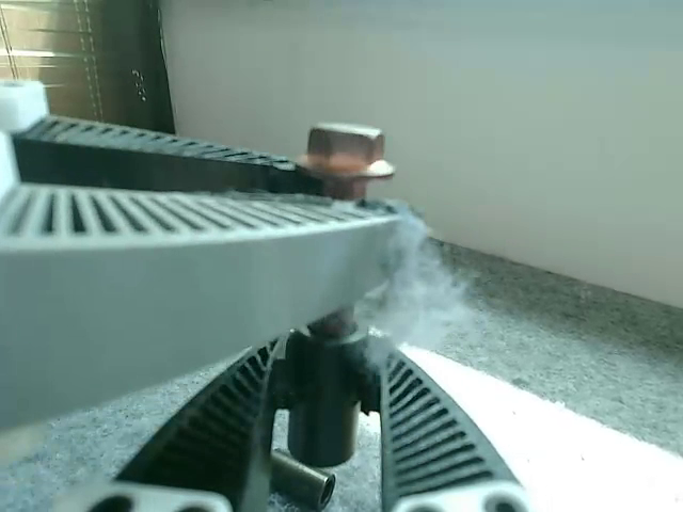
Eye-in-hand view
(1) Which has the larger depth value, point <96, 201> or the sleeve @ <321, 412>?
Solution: The sleeve @ <321, 412> is the more distant one.
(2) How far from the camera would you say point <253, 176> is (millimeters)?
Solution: Somewhere near 99mm.
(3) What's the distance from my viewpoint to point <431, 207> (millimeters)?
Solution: It's roughly 522mm from the lens.
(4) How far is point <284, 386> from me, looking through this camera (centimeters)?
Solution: Point <284, 386> sits about 11.2cm away.
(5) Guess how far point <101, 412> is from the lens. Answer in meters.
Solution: The camera is 0.292m from point <101, 412>.
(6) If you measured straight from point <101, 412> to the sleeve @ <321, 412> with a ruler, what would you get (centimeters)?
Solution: 23.6cm or so.
